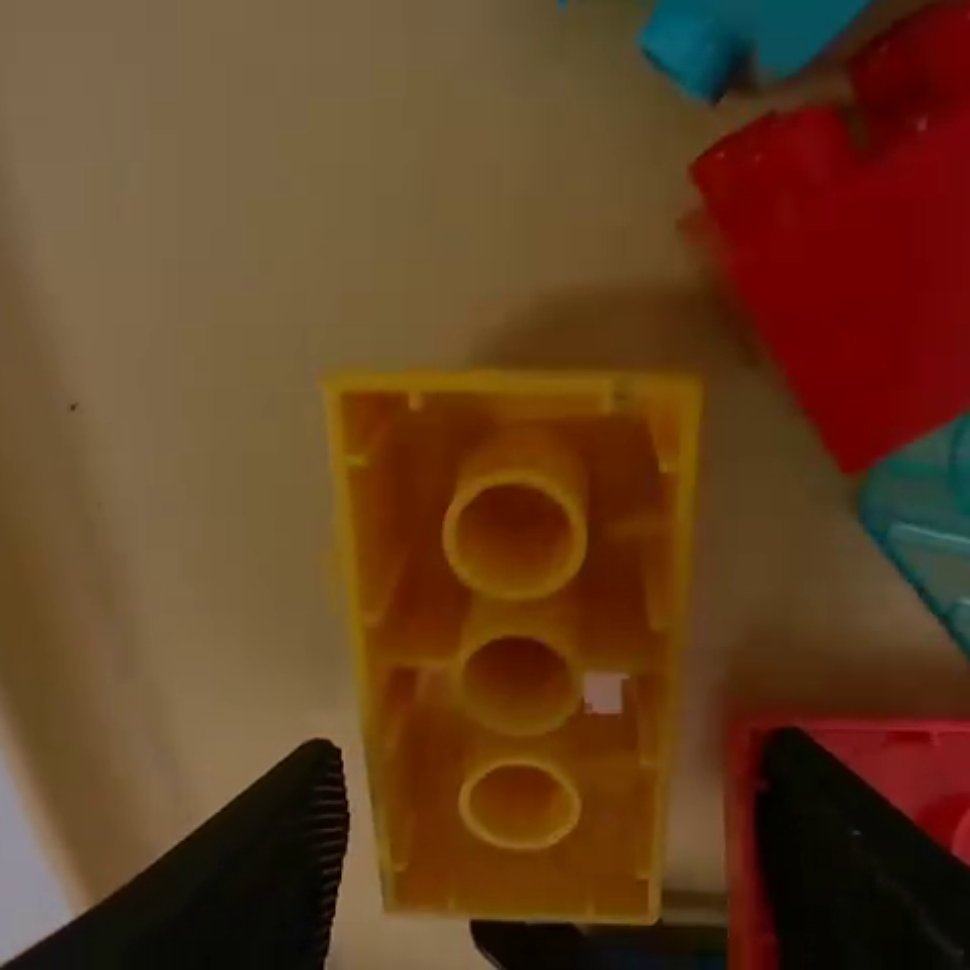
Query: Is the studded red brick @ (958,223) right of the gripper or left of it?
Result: Right.
